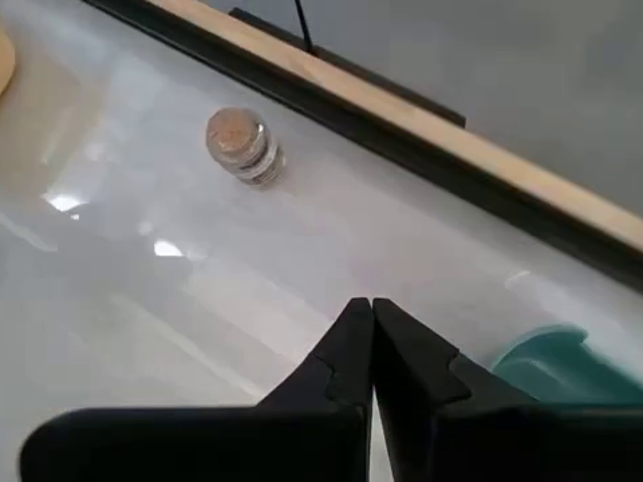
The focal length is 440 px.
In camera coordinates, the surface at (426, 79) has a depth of 1213 millimeters.
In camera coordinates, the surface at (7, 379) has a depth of 342 millimeters.
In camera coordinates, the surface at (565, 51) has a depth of 1152 millimeters.
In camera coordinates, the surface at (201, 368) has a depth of 315 millimeters.
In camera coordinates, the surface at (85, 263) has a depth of 346 millimeters.
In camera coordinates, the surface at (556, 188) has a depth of 283 millimeters.
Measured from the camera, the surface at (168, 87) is 357 millimeters away.
